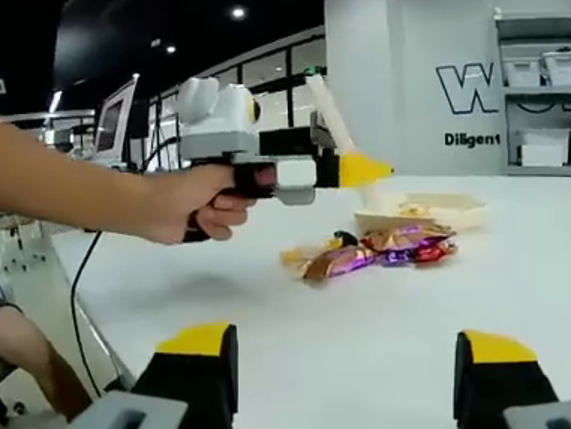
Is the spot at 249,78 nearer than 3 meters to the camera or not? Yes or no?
no
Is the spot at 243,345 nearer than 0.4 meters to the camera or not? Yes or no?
yes
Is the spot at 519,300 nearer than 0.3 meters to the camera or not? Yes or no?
yes
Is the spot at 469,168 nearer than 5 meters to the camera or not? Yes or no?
yes
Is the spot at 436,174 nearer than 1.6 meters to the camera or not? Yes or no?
no
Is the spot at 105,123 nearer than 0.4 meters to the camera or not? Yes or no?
no
